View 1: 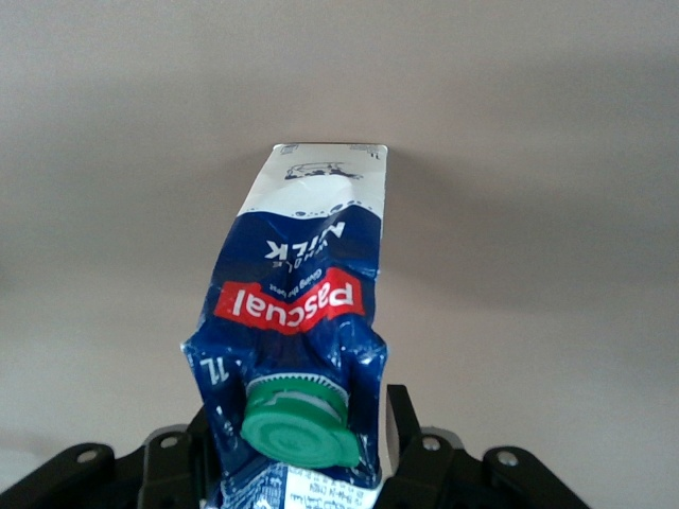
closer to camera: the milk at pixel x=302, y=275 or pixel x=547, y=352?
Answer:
The milk at pixel x=302, y=275.
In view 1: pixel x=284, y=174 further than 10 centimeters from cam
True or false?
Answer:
True.
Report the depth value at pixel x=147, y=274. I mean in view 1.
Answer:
35.6 centimeters.
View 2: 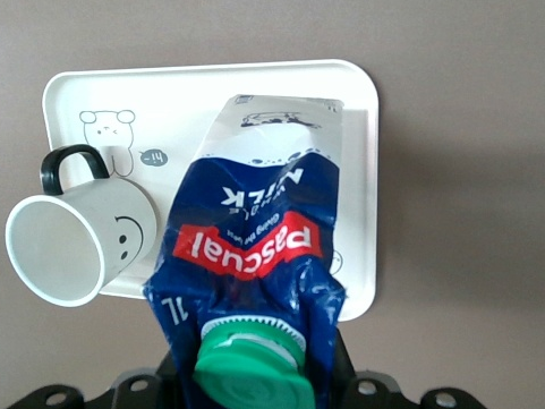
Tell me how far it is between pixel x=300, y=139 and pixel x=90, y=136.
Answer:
30.5 centimeters.
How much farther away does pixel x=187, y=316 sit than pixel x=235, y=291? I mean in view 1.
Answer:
24.0 centimeters.
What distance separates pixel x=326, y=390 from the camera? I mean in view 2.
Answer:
12.6 centimeters.
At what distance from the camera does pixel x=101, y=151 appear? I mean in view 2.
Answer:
42.3 centimeters.
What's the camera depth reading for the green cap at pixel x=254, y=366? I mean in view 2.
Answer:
11.8 centimeters.
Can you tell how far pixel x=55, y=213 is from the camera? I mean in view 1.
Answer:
33.7 centimeters.
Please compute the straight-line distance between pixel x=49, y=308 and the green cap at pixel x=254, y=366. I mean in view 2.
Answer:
47.2 centimeters.
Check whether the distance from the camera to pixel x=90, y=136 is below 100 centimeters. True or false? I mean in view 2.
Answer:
True.
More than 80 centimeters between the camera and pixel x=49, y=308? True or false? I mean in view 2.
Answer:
False.
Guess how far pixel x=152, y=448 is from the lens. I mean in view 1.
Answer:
11.2 centimeters.
